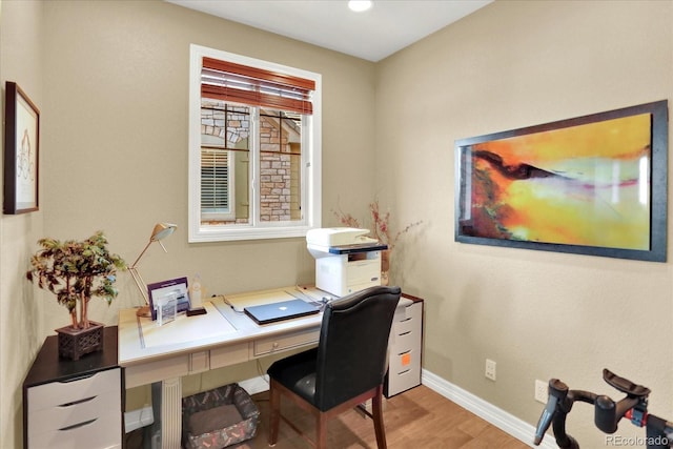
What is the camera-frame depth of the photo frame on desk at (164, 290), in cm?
205.1
